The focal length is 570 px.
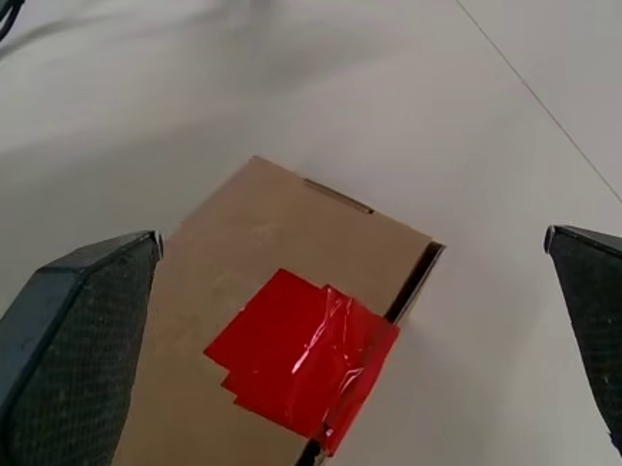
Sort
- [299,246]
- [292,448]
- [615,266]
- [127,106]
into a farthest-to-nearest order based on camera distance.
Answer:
1. [127,106]
2. [299,246]
3. [292,448]
4. [615,266]

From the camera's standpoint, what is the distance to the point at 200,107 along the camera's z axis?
372 mm

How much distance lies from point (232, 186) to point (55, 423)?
0.178m

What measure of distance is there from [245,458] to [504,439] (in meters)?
0.119

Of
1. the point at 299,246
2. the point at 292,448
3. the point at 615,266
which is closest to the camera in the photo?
the point at 615,266

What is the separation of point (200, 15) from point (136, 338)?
417 mm

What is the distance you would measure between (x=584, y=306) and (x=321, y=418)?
0.329 ft

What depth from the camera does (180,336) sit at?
0.624 feet

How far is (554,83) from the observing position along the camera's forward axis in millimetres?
429

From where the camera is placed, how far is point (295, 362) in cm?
18.4

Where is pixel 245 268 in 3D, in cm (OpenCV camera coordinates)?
(-2.4, 1.3, 21.0)

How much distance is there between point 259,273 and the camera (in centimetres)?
20.9

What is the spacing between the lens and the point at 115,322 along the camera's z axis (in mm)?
83

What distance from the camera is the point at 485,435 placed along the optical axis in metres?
0.231

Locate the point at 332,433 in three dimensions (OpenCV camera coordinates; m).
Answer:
(0.006, 0.059, 0.170)

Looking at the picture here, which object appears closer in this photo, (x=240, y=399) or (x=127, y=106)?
(x=240, y=399)

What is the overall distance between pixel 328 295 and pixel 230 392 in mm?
48

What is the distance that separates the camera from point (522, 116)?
15.56 inches

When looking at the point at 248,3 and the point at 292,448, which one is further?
the point at 248,3

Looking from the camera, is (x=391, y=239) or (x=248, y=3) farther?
(x=248, y=3)

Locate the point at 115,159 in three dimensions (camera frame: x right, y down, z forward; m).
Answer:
(-0.114, -0.043, 0.333)

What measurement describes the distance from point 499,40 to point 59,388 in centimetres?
47.9

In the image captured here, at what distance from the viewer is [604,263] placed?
84mm
